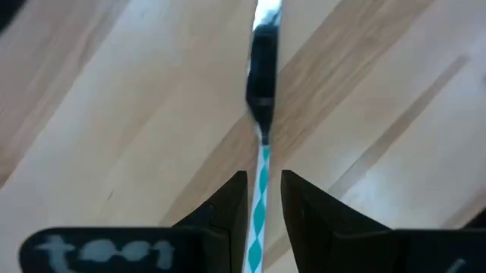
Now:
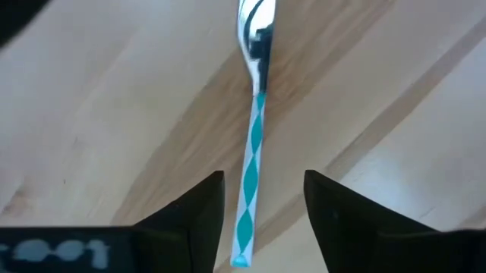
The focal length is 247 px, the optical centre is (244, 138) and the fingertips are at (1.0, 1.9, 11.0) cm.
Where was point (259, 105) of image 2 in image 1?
[264, 155]
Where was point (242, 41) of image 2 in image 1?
[248, 105]
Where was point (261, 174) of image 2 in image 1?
[268, 208]
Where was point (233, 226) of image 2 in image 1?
[245, 252]
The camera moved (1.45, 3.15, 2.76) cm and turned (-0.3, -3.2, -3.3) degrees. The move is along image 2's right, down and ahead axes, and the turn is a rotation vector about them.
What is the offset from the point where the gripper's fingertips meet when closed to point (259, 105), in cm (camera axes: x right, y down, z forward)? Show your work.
Match in image 1: (264, 155)
Lens distortion: small
Without the rotation = (264, 155) rotated by (0.3, 3.2, 3.3) degrees = (277, 155)
Shift in y = 155 - 105 = 50 px
Pixels from centre = 155 - 138 = 17 px
Depth = (focal length * move down - pixels from centre * move ahead) / shift = (247 * 3.15 - 17 * 2.76) / 50 = (778.05 - 46.92) / 50 = 731.13 / 50 = 14.6 cm
Right of the camera = (x - centre x) * depth / focal length = (259 - 244) * 14.6 / 247 = 0.9 cm
Down from the camera = (y - centre y) * depth / focal length = (105 - 138) * 14.6 / 247 = -2.0 cm
Offset = (right, down, depth) - fingertips = (0.9, -2.0, 14.6) - (1.0, 1.9, 11.0) = (-0.1, -3.9, 3.6) cm
Between the fingers? no
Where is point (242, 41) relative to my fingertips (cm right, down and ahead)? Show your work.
Match in image 1: (248, 105)
Lens distortion: small
Without the rotation = (248, 105) rotated by (0.3, 3.2, 3.3) degrees = (264, 104)
Shift in y = 104 - 41 = 63 px
Pixels from centre = 104 - 138 = -34 px
Depth = (focal length * move down - pixels from centre * move ahead) / shift = (247 * 3.15 - (-34) * 2.76) / 63 = (778.05 - (-93.84)) / 63 = 871.89 / 63 = 13.8 cm
Right of the camera = (x - centre x) * depth / focal length = (242 - 244) * 13.8 / 247 = -0.1 cm
Down from the camera = (y - centre y) * depth / focal length = (41 - 138) * 13.8 / 247 = -5.4 cm
Offset = (right, down, depth) - fingertips = (-0.1, -5.4, 13.8) - (1.0, 1.9, 11.0) = (-1.1, -7.3, 2.8) cm
Between the fingers? no
